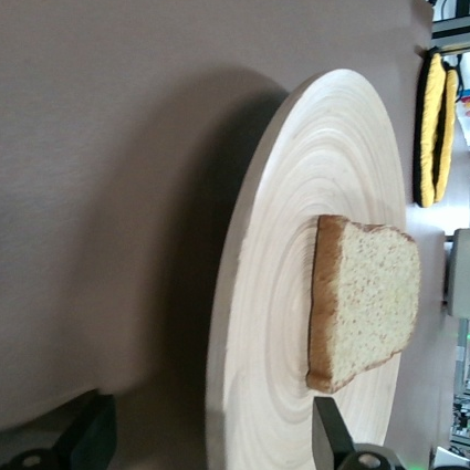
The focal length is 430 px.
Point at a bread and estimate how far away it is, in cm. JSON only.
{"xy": [367, 264], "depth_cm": 31.0}
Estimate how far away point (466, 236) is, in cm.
114.9
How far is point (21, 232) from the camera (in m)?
0.125
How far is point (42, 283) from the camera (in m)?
0.131
